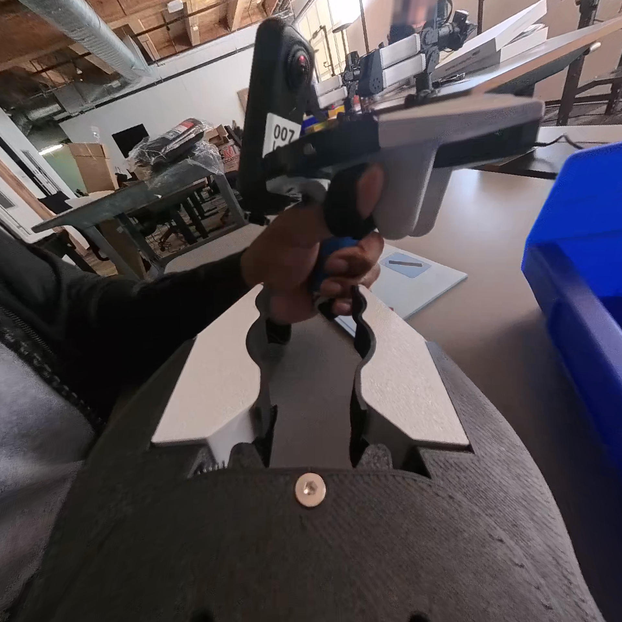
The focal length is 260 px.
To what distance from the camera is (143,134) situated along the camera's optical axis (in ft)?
10.849

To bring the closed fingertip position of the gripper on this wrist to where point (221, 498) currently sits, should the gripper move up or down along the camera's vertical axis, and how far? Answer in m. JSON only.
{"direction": "down", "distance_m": 0.050}

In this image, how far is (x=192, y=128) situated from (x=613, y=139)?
1.732 m

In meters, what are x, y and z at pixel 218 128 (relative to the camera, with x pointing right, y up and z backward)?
(-1.379, 2.717, -3.891)

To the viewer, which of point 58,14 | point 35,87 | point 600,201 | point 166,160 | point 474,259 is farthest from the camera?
point 35,87

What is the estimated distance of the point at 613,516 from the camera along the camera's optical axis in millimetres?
113

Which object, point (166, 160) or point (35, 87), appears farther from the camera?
point (35, 87)

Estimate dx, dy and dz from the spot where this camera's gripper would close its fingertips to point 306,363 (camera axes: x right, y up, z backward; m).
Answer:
(-0.002, -0.062, -0.081)

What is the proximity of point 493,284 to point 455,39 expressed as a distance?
1.369 meters

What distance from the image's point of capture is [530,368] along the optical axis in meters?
0.169

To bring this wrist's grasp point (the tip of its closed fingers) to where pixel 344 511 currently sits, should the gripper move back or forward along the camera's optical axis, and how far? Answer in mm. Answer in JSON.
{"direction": "back", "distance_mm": 105}

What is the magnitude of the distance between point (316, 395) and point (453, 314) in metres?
0.134

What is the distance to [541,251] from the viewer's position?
173 mm

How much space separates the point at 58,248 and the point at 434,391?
2340mm

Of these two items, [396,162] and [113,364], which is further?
[113,364]

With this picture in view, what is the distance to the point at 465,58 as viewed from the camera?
1211 mm

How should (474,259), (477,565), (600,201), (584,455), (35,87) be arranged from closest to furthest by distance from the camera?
1. (477,565)
2. (584,455)
3. (600,201)
4. (474,259)
5. (35,87)

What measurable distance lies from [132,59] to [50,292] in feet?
22.329

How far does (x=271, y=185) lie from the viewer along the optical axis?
0.186m

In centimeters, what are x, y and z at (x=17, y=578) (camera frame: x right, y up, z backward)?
(-18.6, -16.9, -16.5)

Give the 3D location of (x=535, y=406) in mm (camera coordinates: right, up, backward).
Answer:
(132, -56, -153)

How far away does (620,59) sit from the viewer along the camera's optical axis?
7.140 feet

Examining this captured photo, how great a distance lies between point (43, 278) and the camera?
0.877 ft

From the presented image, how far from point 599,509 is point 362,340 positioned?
0.132m

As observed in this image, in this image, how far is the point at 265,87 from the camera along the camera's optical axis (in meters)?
0.179

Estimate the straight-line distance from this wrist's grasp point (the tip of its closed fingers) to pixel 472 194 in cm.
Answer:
34.5

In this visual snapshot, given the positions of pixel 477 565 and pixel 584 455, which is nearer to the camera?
pixel 477 565
